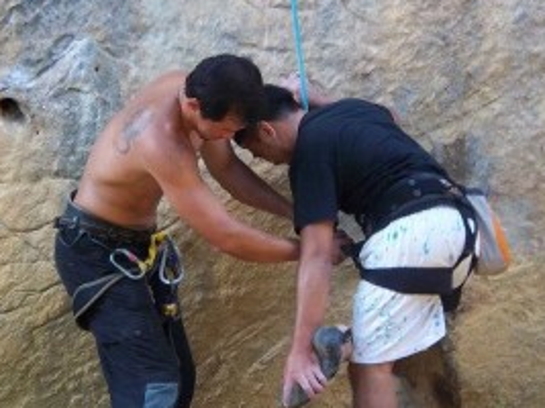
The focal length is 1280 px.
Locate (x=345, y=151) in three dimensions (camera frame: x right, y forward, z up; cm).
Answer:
(19, 338, 14)

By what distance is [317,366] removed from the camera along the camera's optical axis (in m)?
3.31

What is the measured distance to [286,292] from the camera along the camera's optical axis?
403 centimetres

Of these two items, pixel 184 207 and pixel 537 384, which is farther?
pixel 537 384

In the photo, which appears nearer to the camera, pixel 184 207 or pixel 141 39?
pixel 184 207

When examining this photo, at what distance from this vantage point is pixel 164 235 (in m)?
3.63

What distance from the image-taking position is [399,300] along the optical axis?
334cm

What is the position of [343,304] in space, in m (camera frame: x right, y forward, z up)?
(0.22, 4.01, -0.32)

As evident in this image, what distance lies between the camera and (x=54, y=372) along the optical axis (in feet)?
12.8

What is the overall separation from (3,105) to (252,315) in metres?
1.01

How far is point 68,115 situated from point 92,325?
2.36 ft

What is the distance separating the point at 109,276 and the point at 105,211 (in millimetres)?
177

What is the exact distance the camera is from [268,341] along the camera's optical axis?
405 cm

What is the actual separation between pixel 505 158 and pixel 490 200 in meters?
0.14

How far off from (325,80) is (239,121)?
0.73m

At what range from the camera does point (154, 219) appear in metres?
3.58

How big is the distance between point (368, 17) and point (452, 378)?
117 centimetres

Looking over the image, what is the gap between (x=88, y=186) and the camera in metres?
3.51

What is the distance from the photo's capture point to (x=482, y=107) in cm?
399

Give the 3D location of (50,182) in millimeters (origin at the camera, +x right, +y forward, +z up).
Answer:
(-674, 3871, 65)
